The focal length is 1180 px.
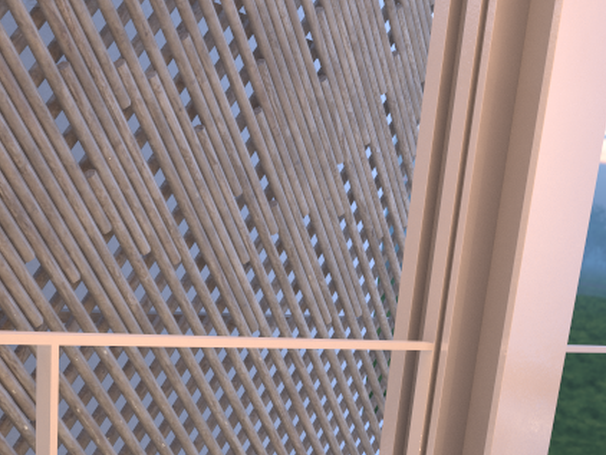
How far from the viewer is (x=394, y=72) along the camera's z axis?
14.2ft

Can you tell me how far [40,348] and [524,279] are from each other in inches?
23.7

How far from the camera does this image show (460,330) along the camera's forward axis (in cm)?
147

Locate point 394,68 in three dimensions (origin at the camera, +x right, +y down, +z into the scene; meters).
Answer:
(0.30, -0.47, 4.32)

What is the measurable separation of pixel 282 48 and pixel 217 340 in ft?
8.82

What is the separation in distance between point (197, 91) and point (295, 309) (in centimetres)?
76

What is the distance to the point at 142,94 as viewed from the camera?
10.9 ft

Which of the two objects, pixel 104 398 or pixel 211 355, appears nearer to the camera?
pixel 104 398

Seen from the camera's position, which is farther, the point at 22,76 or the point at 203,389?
the point at 203,389

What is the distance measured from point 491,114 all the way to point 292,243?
245 cm

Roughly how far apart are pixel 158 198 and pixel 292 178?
622 millimetres

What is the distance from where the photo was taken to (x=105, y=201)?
319 centimetres

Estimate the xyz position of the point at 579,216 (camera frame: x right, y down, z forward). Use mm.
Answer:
(323, -17, 1494)

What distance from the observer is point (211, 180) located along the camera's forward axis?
140 inches

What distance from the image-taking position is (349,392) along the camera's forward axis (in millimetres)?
4277

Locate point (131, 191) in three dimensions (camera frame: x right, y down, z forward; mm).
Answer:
(-421, -71, 3269)

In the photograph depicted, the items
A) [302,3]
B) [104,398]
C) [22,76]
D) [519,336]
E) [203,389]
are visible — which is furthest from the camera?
[302,3]

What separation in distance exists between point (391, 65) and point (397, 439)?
2.92 meters

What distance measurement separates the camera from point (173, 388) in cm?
348

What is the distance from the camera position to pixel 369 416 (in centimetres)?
444

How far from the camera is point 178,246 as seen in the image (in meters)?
3.45

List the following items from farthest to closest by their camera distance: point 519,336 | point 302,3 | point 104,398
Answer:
point 302,3
point 104,398
point 519,336

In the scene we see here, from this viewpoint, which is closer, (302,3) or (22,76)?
(22,76)
